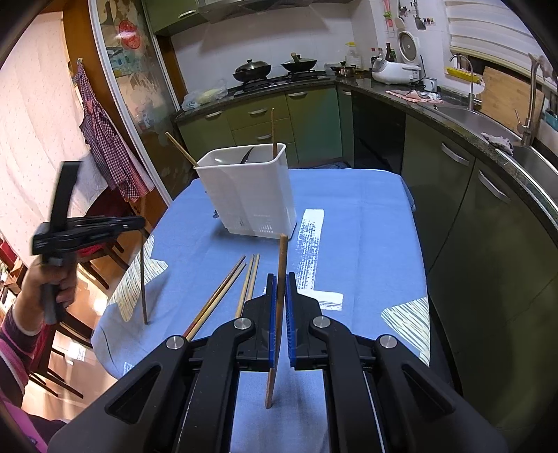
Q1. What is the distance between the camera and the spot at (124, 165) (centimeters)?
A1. ~100.8 cm

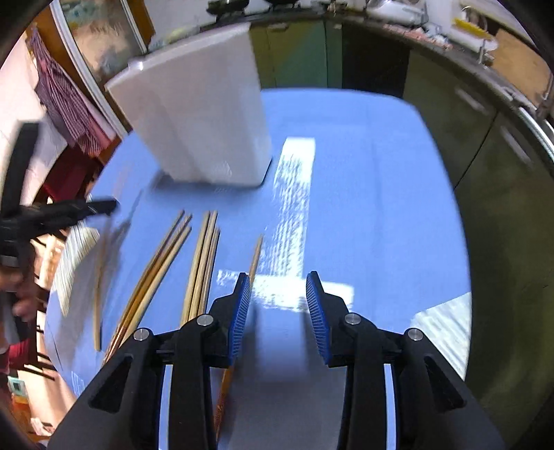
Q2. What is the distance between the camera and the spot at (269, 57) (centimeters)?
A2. ~112.1 cm

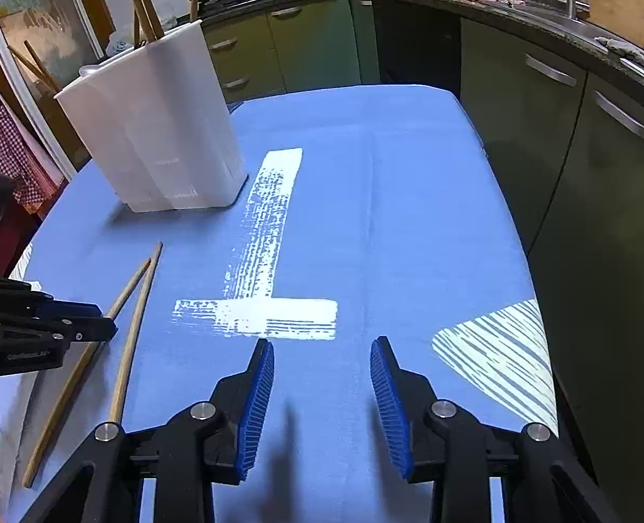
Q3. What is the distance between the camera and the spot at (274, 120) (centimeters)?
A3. ~37.2 cm

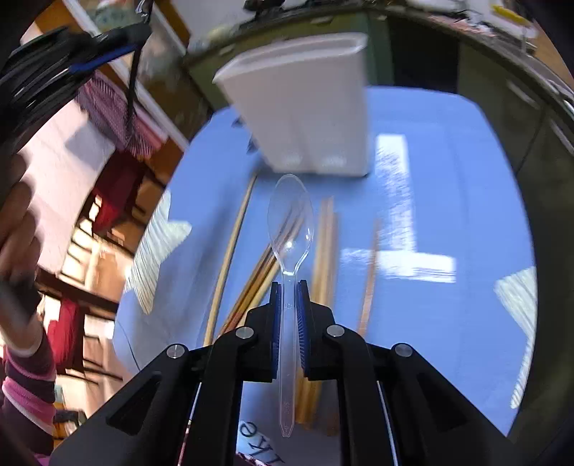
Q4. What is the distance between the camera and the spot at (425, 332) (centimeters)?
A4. ~16.0 cm

